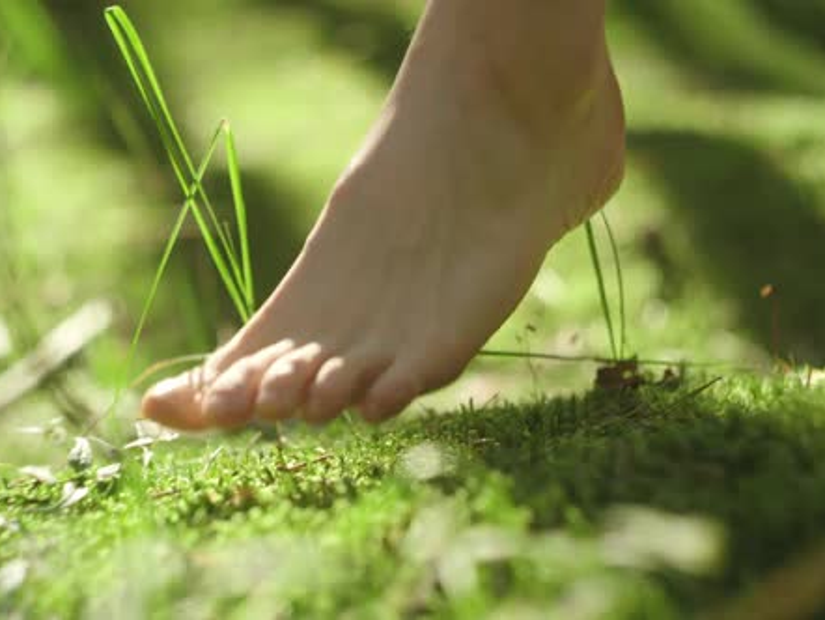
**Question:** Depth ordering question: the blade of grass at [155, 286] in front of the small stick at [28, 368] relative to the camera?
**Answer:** Yes

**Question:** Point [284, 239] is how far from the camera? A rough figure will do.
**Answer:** Approximately 109 centimetres

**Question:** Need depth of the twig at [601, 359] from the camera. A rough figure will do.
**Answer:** Approximately 60 centimetres

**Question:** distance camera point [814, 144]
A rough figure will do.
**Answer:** Approximately 110 centimetres

